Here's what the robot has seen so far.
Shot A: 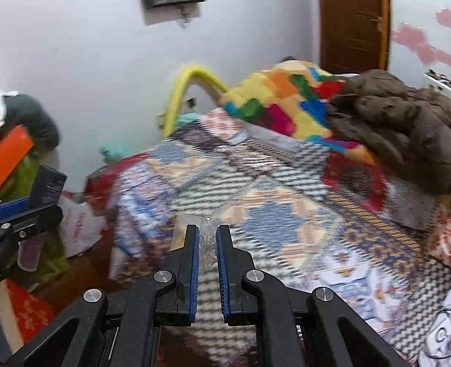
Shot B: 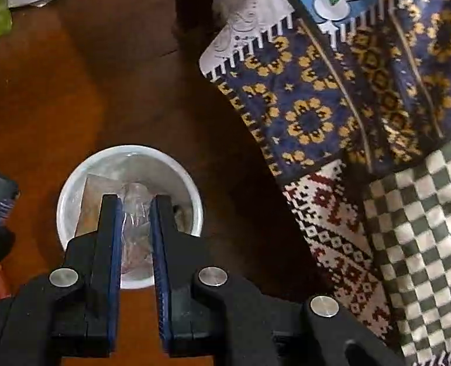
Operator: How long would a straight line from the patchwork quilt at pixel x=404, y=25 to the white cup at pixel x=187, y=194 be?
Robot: approximately 12.8 inches
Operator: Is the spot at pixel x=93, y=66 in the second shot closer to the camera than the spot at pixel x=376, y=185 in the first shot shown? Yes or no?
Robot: no
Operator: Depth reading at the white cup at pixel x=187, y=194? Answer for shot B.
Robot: approximately 18.2 inches
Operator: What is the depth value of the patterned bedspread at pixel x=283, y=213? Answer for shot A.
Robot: approximately 19.2 inches
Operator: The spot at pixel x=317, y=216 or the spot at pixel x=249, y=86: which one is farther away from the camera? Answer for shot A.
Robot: the spot at pixel x=249, y=86
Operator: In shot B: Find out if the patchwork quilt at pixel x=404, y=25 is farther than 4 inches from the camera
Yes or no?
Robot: yes
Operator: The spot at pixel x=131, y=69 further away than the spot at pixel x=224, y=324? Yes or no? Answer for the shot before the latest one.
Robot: yes
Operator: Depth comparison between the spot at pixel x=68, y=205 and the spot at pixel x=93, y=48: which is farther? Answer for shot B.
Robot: the spot at pixel x=93, y=48
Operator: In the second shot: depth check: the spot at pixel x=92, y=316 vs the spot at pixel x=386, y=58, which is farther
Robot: the spot at pixel x=386, y=58
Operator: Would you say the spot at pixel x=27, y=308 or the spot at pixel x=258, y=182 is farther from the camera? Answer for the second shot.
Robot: the spot at pixel x=258, y=182
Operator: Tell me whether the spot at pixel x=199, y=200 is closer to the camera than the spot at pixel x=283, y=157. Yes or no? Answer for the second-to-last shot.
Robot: yes
